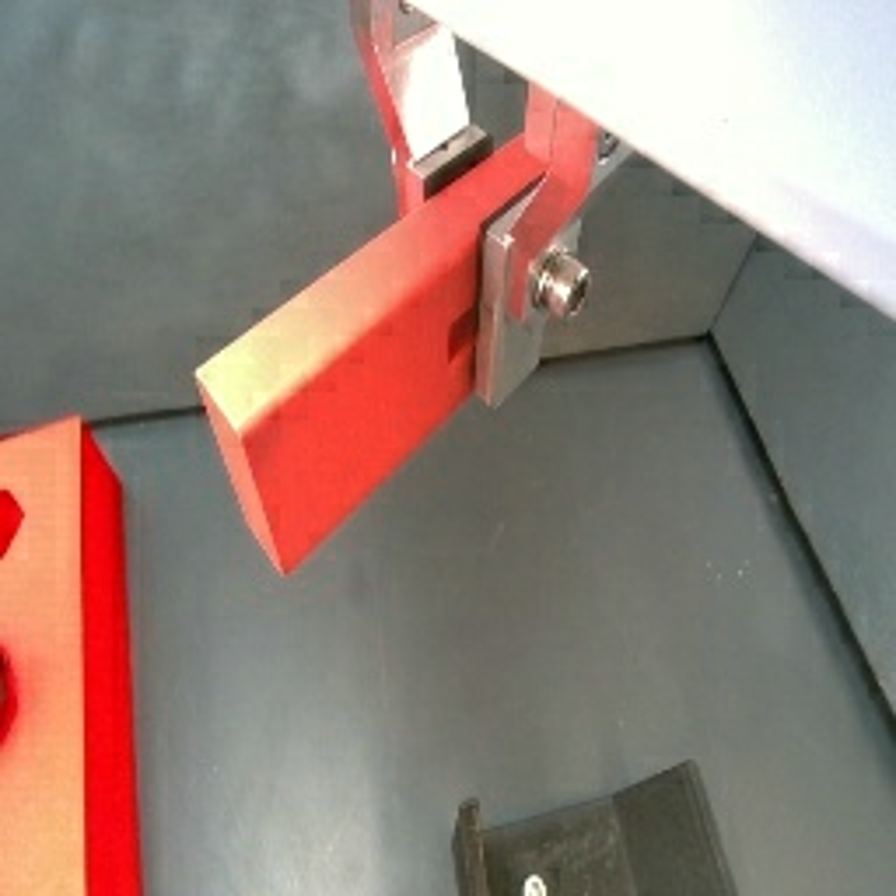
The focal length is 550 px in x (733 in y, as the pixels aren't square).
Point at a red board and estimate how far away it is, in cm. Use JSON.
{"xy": [323, 400], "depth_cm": 10.9}
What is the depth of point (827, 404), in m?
0.322
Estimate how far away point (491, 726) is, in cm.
27.4
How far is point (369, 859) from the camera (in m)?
0.247
